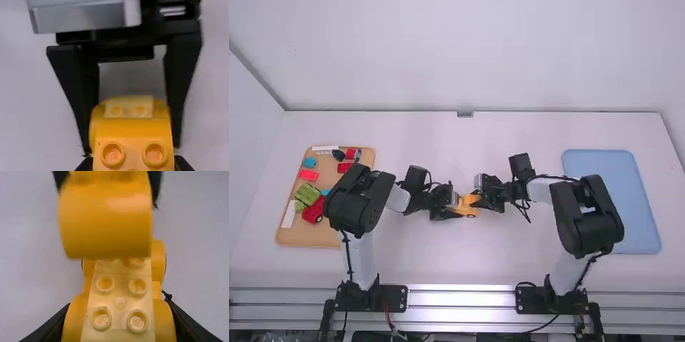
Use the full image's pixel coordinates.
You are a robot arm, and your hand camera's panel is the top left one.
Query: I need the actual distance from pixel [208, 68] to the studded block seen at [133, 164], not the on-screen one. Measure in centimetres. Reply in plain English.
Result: 15.9 centimetres or so.
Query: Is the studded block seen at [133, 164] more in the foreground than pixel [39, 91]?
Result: Yes
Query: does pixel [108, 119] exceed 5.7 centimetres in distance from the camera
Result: Yes
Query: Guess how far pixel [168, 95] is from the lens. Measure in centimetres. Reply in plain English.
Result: It's 14.6 centimetres away.
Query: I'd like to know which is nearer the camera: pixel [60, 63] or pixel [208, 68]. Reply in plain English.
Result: Closer: pixel [60, 63]
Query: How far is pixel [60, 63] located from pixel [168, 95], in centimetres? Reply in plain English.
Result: Around 7.2 centimetres, point to point.
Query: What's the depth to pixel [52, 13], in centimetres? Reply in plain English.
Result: Depth: 8.6 centimetres.
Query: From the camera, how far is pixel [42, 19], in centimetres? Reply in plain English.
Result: Maybe 8.8 centimetres.
